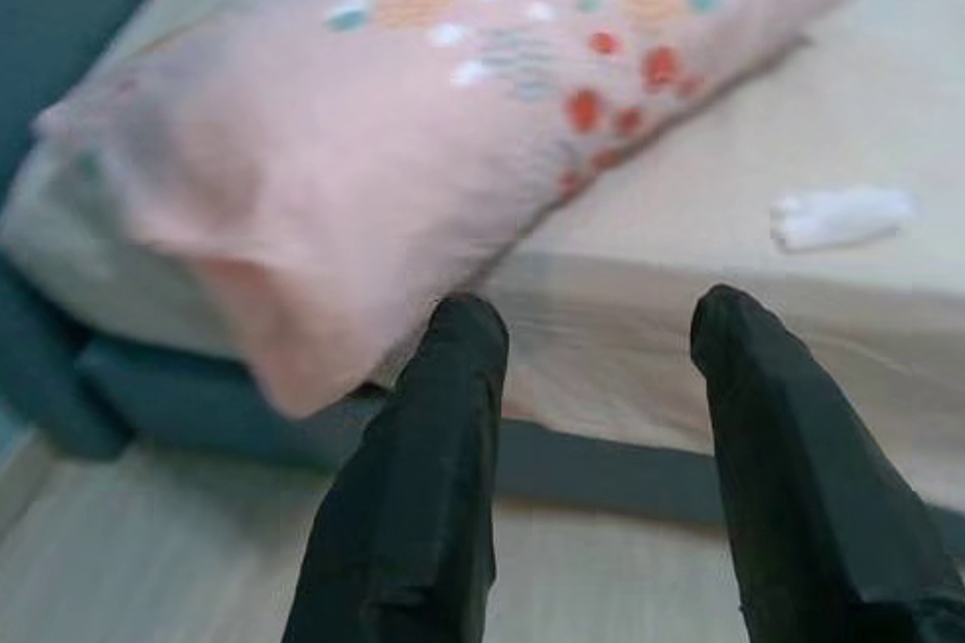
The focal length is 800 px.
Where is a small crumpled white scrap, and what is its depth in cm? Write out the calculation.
Position in the image: (843, 215)
Edge pixels: (773, 225), (914, 209)
Apparent size = sqrt((914 - 773)**2 + (225 - 209)**2) = 142 px
Real size ~ 11.3 cm
Distance from the camera = focal length * real size / apparent size = 800 * 11.3 / 142 = 63.7 cm
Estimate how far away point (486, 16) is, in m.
0.56
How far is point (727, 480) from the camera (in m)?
0.09
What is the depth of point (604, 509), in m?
0.87
